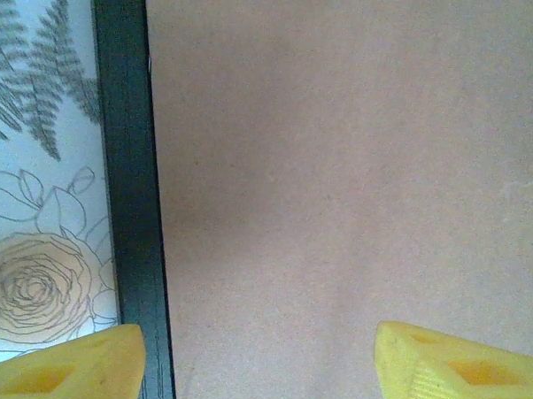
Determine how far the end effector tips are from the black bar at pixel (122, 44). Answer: 108 millimetres.
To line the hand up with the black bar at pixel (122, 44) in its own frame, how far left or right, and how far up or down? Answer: 48 millimetres to the left, 73 millimetres up.
